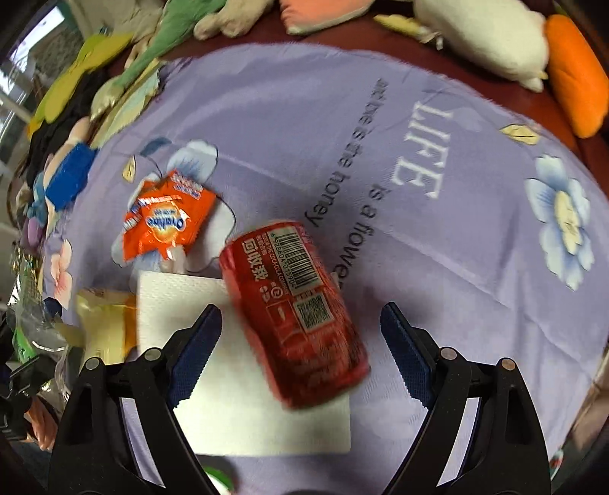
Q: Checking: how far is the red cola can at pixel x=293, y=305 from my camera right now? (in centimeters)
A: About 10.4 centimeters from the camera.
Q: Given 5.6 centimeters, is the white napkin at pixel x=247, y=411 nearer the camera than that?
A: No
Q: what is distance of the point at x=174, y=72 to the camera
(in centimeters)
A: About 30.2 centimeters.
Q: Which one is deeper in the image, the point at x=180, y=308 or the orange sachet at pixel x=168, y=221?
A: My answer is the orange sachet at pixel x=168, y=221.
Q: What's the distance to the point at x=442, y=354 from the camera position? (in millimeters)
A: That's 70 millimeters.
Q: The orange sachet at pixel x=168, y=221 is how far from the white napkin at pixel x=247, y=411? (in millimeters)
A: They're about 145 millimeters apart.
